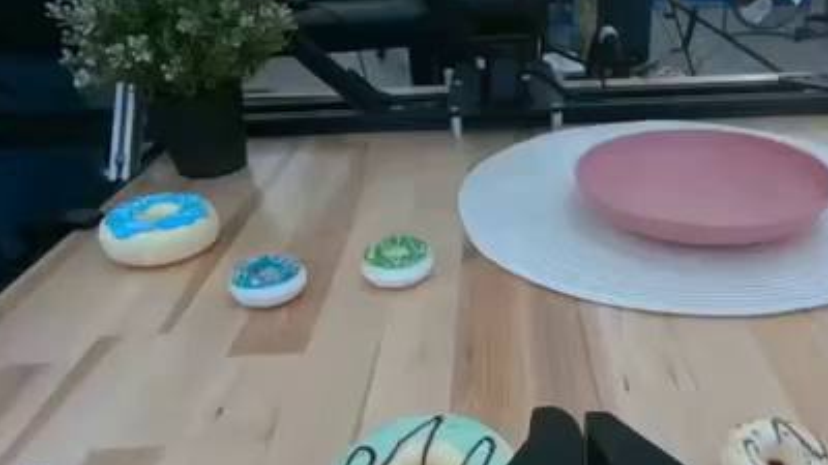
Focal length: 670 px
[request] Would the tiny white donut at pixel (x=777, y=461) need to travel left to come in line with the gripper, which stays still?
[reply] Yes.
[request] So the gripper's too far from the tiny white donut — which way should it move in the image, up or down?
[reply] Down.
[request] If the gripper travels 30 centimetres the way it's pointing, do its fingertips pass the point level with the tiny white donut?
[reply] Yes.
